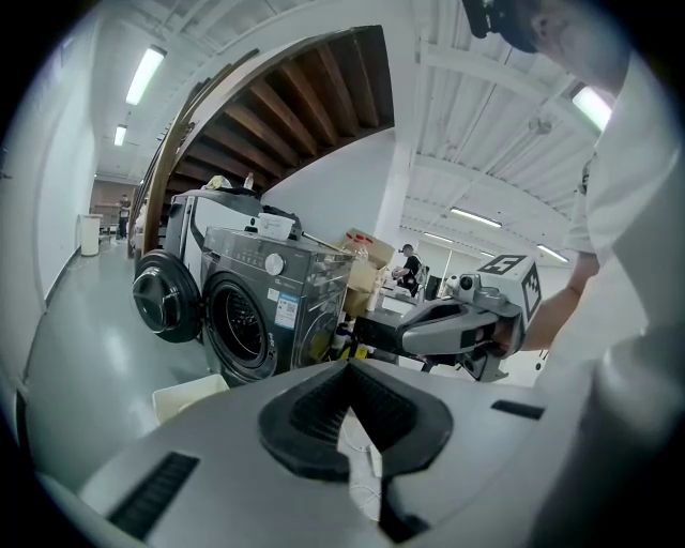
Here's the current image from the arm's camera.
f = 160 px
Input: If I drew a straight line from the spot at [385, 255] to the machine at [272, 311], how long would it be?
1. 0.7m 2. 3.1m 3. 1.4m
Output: 3
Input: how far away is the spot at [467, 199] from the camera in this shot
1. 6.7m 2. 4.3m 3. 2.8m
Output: 3
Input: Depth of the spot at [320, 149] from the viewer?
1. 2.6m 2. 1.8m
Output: 2
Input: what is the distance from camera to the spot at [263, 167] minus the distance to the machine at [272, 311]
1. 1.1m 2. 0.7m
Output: 1
